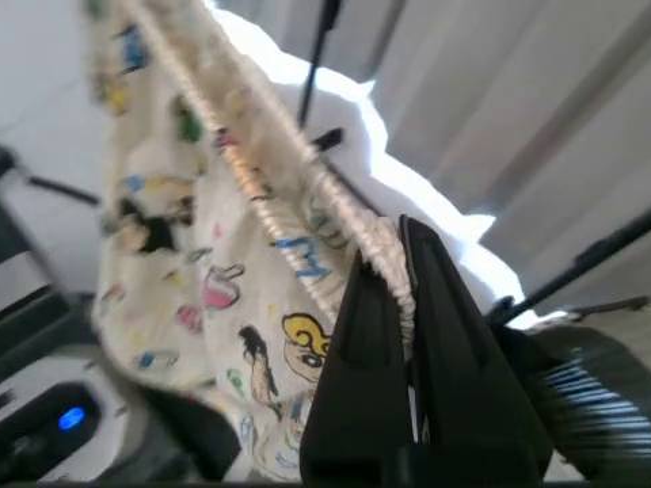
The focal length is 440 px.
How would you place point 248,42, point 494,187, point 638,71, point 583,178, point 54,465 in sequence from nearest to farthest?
point 54,465, point 638,71, point 583,178, point 494,187, point 248,42

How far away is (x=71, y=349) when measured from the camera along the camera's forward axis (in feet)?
1.633

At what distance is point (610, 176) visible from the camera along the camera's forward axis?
0.942m

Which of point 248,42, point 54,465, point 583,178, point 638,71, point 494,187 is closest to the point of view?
point 54,465

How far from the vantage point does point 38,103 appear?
116.6cm

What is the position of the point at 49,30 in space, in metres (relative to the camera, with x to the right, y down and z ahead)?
(-0.775, -0.602, 1.275)

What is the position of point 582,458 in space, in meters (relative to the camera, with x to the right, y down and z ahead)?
(0.575, 0.482, 0.926)

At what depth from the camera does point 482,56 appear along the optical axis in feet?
3.404

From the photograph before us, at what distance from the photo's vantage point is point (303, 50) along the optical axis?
147.9 centimetres

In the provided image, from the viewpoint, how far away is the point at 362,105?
1440 millimetres

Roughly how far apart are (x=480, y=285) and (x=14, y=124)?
1.283 metres

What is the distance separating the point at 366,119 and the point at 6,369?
1192mm

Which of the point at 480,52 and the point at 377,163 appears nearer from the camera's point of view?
the point at 480,52

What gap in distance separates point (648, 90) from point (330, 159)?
82.3 cm

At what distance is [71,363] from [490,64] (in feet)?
3.407

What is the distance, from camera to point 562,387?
0.984m

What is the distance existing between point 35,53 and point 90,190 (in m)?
0.467

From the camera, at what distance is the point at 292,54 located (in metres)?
1.509

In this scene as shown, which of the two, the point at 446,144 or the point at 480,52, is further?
the point at 446,144

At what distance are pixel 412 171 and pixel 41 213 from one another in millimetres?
997

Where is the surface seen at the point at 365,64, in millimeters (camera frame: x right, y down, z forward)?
(127, -565, 1362)

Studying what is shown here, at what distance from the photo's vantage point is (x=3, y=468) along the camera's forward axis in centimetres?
42.7
